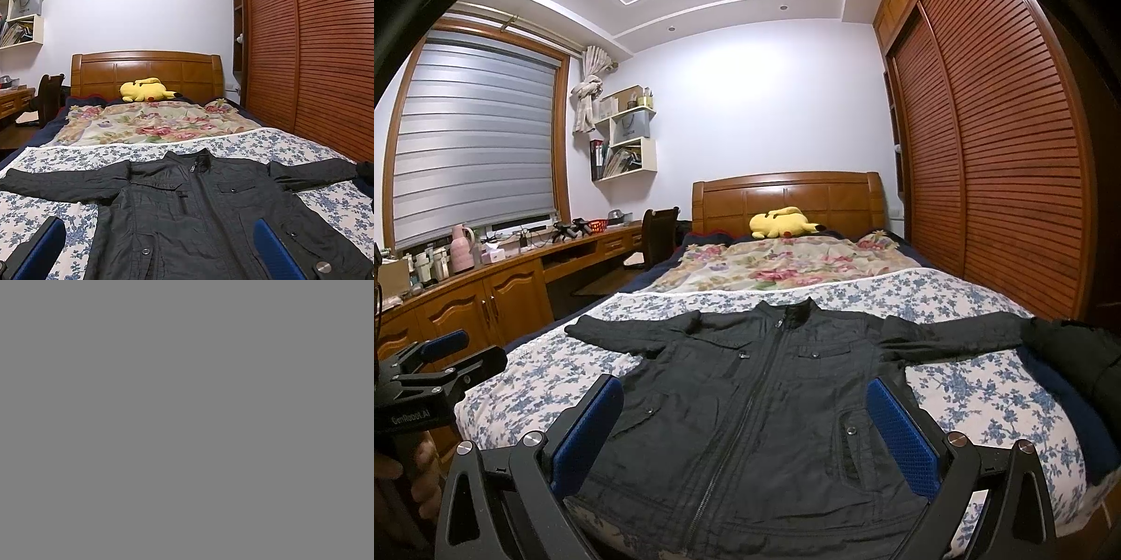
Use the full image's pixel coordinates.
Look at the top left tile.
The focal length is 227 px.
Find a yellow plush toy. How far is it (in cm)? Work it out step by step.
Pixel: (144, 90)
Opposite edges: (120, 92), (166, 88)
Apparent span = √((166 − 120)² + (92 − 88)²) = 46 px
True span ≈ 38.2 cm
Distance = focal length × true span ÷ apparent span = 227 × 38.2 ÷ 46 = 188.5 cm
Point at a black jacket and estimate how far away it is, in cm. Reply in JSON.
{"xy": [187, 240], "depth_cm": 36.4}
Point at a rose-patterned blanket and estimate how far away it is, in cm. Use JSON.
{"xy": [150, 123], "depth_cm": 135.3}
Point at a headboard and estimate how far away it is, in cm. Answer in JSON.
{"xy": [146, 72], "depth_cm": 188.7}
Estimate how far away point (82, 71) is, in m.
1.819
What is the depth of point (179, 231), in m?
0.387
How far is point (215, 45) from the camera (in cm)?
196.2
